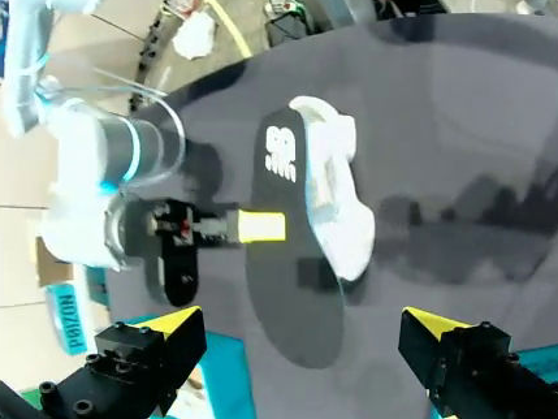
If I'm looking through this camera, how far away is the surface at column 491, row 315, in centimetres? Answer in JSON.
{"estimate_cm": 32.5}

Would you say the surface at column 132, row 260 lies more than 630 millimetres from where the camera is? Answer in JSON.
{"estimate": false}

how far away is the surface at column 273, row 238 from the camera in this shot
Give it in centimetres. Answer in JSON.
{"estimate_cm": 24.8}

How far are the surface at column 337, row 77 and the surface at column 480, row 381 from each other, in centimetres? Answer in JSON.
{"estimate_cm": 52.5}

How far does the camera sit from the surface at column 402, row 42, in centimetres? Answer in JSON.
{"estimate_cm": 41.1}

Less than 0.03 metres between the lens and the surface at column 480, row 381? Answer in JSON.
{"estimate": false}

